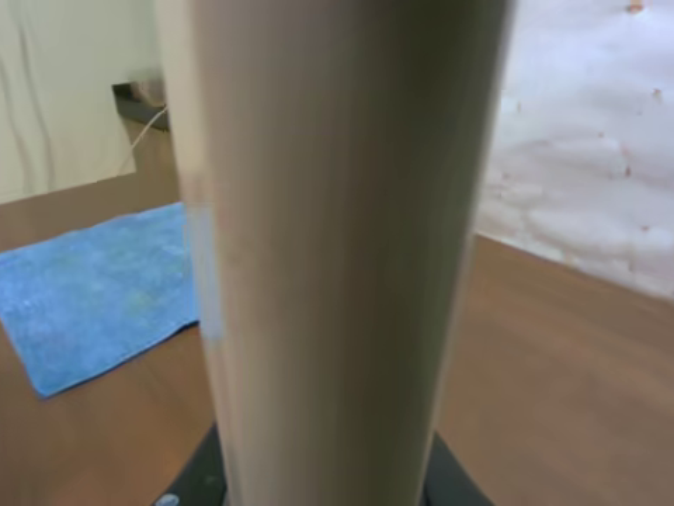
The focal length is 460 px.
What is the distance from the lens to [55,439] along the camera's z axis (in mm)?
307

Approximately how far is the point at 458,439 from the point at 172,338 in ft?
0.829

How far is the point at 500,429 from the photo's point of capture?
1.036 ft

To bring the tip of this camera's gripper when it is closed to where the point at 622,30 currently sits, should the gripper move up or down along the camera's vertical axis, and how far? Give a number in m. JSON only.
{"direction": "up", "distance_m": 0.228}

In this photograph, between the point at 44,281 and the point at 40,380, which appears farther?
the point at 44,281

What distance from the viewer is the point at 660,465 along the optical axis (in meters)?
0.291

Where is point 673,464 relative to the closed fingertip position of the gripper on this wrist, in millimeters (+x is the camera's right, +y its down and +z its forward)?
(213, 100, 193)

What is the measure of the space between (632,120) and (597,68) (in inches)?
2.31

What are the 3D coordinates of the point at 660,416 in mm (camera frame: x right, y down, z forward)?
(223, 113, 324)

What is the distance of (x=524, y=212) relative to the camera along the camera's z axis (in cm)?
53.1

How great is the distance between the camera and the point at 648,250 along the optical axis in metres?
0.448

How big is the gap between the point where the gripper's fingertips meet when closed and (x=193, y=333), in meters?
0.337

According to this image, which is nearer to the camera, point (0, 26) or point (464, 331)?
point (464, 331)

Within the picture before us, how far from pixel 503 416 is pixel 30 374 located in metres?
0.369

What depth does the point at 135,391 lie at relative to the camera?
0.348 meters

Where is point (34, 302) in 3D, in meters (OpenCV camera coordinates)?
(-0.308, 0.051, 0.452)

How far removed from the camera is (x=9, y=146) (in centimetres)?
136.7

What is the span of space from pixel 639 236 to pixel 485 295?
156 millimetres

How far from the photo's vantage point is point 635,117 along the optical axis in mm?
426

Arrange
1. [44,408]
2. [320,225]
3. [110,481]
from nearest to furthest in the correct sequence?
[320,225] → [110,481] → [44,408]

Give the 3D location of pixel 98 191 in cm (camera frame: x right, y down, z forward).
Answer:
(-39.3, -10.1, 74.1)

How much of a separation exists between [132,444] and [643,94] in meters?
0.504

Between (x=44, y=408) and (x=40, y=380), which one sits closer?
(x=44, y=408)

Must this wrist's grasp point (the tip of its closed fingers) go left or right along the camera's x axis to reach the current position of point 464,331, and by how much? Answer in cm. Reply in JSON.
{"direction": "right", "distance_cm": 11.6}

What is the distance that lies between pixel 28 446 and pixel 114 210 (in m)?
0.435

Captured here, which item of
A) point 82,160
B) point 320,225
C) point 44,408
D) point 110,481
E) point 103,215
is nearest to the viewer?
point 320,225

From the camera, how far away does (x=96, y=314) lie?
0.434 meters
